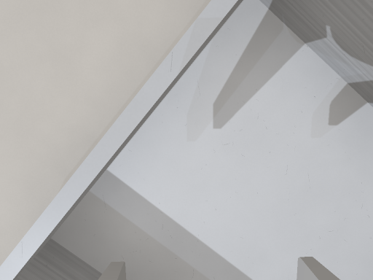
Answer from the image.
Tell me the distance between the bin at column 229, row 156 and the spot at column 11, row 47.
[a] 52.6 cm
[b] 13.8 cm
[c] 26.9 cm
[d] 102.7 cm

[b] 13.8 cm

Estimate how far from the lens the bin at column 229, row 156 is.
[a] 16.7 cm
[b] 29.9 cm
[c] 53.6 cm

[a] 16.7 cm

Estimate depth: the spot at column 367, row 222.
[a] 33.3 cm
[b] 17.7 cm
[c] 62.5 cm

[b] 17.7 cm

From the viewpoint of this shot, is the spot at column 155, row 61 under 10 cm away?
[a] Yes
[b] No

[b] No

Please report the distance between the lens and the spot at column 359, row 205.
[a] 8.9 cm
[b] 34.4 cm
[c] 17.5 cm
[d] 67.4 cm

[c] 17.5 cm

Find the distance between the spot at column 11, row 47 and the camera.
[a] 57.9 cm
[b] 30.0 cm
[c] 111.6 cm
[d] 15.6 cm

[d] 15.6 cm

How far back from the lens is the spot at column 310, row 201?
[a] 17.4 cm
[b] 12.2 cm
[c] 8.6 cm

[a] 17.4 cm

How far is the spot at column 359, row 205 away from the spot at column 310, row 201?
[a] 3.2 cm
[b] 1.6 cm

[a] 3.2 cm

